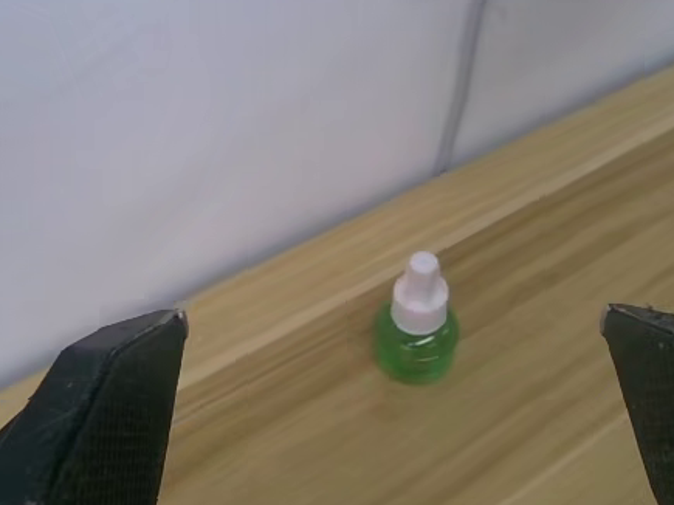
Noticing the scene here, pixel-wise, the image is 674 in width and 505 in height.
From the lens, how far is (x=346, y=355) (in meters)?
0.351

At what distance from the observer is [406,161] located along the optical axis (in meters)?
0.427

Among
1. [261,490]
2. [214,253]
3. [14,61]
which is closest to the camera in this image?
[14,61]

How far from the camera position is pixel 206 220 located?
1.179ft

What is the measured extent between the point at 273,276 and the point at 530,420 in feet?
0.589

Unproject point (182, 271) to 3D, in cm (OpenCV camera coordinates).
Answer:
(-9.4, 1.2, 37.2)

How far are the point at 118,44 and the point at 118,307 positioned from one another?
0.158 m

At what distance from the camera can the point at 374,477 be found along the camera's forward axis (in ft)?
1.000

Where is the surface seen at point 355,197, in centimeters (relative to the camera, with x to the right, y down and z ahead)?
(1.2, -3.8, 42.0)

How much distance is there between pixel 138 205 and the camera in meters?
0.327

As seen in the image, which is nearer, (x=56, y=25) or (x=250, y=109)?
(x=56, y=25)

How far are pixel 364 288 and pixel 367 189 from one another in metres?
0.077

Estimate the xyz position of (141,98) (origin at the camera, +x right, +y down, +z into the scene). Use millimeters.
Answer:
(-92, -72, 290)

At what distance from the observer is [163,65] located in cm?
28.6

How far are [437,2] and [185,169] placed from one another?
17.1 cm

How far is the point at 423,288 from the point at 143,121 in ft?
0.512

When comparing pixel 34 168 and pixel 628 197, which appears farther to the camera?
pixel 628 197

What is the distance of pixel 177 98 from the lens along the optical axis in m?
0.300

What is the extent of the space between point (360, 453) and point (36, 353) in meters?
0.193

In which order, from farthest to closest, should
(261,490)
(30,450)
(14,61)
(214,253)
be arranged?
(214,253)
(261,490)
(14,61)
(30,450)

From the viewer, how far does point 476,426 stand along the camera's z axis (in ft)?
1.037

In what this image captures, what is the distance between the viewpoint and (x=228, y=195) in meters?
0.358

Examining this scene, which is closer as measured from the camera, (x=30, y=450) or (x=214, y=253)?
(x=30, y=450)
